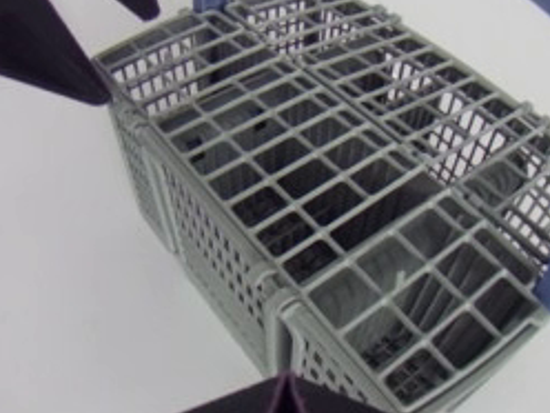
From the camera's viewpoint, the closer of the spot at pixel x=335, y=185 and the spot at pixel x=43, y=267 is the spot at pixel x=335, y=185.
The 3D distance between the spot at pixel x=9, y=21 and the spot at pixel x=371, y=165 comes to 0.144 meters.
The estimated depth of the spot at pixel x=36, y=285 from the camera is 0.288 meters.
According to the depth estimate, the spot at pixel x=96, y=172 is 0.347 meters from the camera.
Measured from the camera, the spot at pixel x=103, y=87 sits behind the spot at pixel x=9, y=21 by 0.046 meters.
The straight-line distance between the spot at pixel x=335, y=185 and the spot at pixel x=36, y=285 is 0.213 meters.
